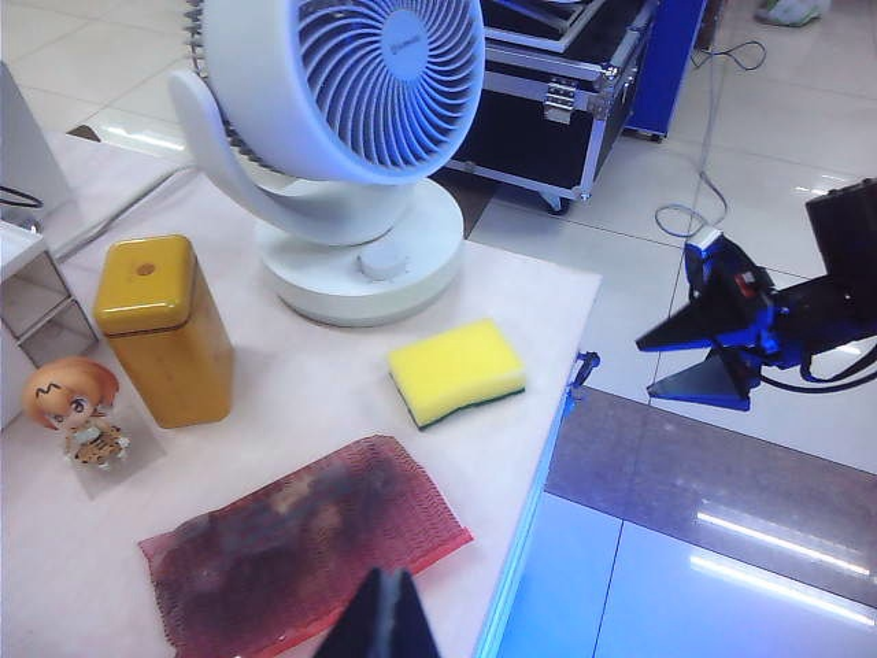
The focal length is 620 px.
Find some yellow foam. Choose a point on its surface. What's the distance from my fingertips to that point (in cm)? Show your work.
Where the fingertips would meet: at (389, 580), depth ≈ 9.5 cm
Yellow foam: at (467, 366), depth ≈ 52.4 cm
Ahead = object depth - fingertip depth = 52.4 - 9.5 = 42.9 cm
Right of the fingertips ≈ 2.4 cm
Down from the fingertips ≈ -0.8 cm
Straight-line distance = √(ahead² + right² + down²) = √(42.9² + 2.4² + (-0.8)²) = 43.0 cm
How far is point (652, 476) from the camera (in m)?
1.338
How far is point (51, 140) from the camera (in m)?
0.807
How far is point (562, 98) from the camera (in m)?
1.643
